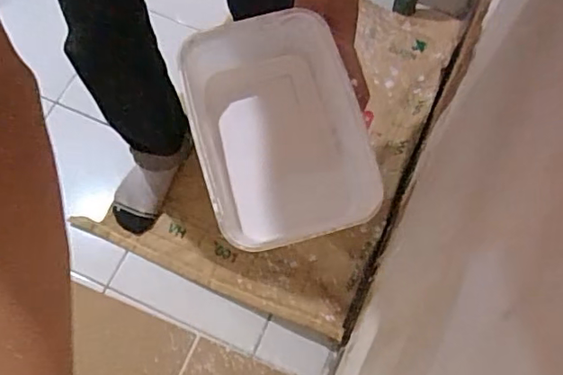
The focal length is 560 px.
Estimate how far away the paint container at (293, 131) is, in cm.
42.2
